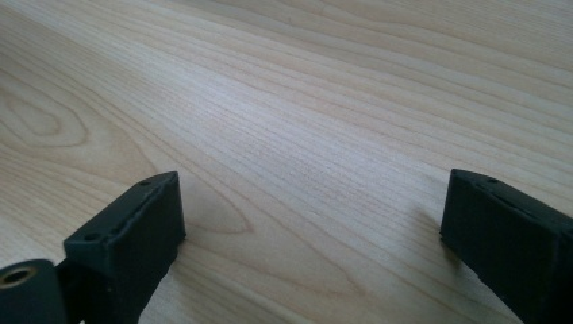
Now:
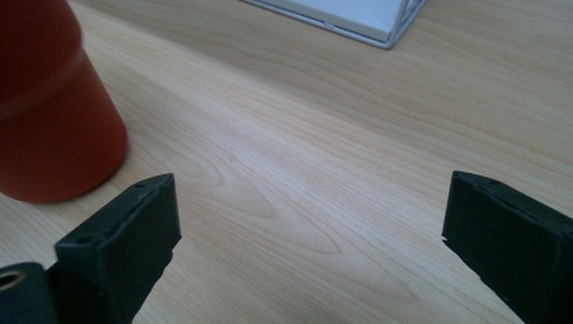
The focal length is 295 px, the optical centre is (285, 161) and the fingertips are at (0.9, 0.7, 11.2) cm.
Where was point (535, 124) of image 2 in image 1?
[545, 27]
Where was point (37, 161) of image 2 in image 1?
out of view
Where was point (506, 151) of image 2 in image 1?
[502, 66]
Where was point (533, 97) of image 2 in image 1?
out of view
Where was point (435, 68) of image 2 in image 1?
out of view
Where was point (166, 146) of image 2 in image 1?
[12, 94]
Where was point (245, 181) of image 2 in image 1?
[120, 135]
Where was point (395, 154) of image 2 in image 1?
[343, 81]
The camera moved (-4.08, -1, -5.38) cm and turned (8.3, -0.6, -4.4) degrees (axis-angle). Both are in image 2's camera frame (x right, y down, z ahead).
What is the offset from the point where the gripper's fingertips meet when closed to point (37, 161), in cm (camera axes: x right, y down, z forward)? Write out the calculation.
Match in image 1: out of view, so can't triangulate
Estimated depth ≈ 13.3 cm
Right of the camera ≈ -11.4 cm
Down from the camera ≈ 0.0 cm
From the fingertips = (right, down, depth) − fingertips = (-11.4, 0.0, 13.3) − (0.9, 0.7, 11.2) = (-12.3, -0.7, 2.1) cm
Between the fingers? no
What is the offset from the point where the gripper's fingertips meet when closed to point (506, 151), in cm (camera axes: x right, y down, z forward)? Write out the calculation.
Match in image 1: (502, 66)
Lens distortion: small
Without the rotation = (502, 66) rotated by (-8.3, 0.6, 4.4) degrees = (505, 127)
Disparity in y = 127 − 151 = -24 px
Pixels from centre = 127 − 161 = -34 px
Depth = (focal length × move down − pixels from centre × move ahead) ÷ disparity = (295 × (-1) − (-34) × (-5.38)) ÷ (-24) = (-295 − 182.92) ÷ (-24) = -477.92 ÷ (-24) = 19.9 cm
Right of the camera = (x − centre x) × depth ÷ focal length = (506 − 285) × 19.9 ÷ 295 = 14.9 cm
Down from the camera = (y − centre y) × depth ÷ focal length = (151 − 161) × 19.9 ÷ 295 = -0.7 cm
From the fingertips = (right, down, depth) − fingertips = (14.9, -0.7, 19.9) − (0.9, 0.7, 11.2) = (14.0, -1.4, 8.7) cm
Between the fingers? no
